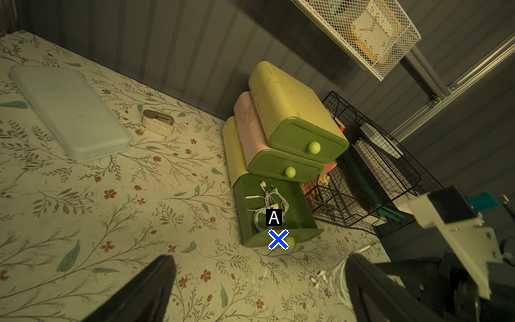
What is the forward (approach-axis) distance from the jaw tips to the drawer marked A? approximately 200 millimeters
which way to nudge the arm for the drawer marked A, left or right right
